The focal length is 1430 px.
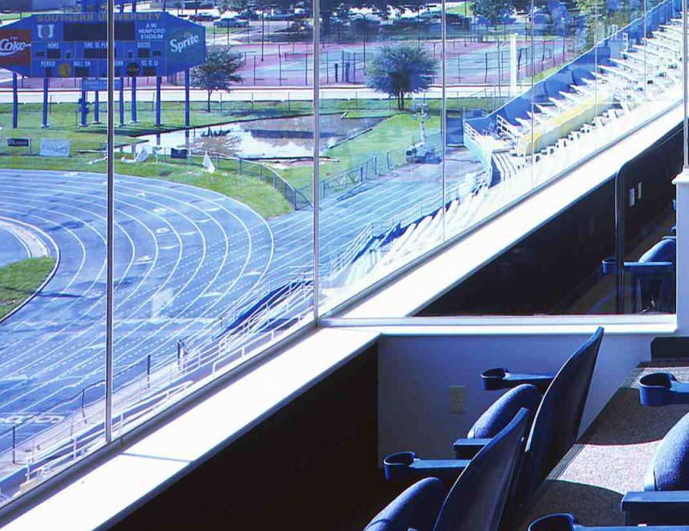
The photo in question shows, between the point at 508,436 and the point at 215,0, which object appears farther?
the point at 215,0

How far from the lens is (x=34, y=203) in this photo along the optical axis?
4.11 metres

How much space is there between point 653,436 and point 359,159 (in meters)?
1.63

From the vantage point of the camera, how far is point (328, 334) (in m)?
5.89

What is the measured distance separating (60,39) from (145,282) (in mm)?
861

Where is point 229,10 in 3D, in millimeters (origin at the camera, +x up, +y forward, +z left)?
(910, 5077, 411)

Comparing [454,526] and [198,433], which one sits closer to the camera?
[454,526]

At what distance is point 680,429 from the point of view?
289 centimetres

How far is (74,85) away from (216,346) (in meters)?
1.30

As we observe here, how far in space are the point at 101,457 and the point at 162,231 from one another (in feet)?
2.44

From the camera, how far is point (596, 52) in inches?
233

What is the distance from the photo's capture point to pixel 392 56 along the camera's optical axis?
5840mm

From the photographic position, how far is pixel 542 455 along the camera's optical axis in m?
4.39

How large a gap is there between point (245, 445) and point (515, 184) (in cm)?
178

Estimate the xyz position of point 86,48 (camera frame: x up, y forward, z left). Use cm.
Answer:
(66, 439, 79)

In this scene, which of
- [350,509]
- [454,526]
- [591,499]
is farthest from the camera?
[350,509]

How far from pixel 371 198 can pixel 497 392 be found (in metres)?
0.95

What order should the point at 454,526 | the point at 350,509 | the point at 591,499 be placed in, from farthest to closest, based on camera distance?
the point at 350,509, the point at 591,499, the point at 454,526

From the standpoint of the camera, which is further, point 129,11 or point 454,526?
point 129,11

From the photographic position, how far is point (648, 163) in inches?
229

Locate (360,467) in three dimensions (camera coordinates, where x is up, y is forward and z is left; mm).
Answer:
(-810, 5820, -67)

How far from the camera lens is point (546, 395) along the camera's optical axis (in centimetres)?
426

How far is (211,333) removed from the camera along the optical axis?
5.19 meters
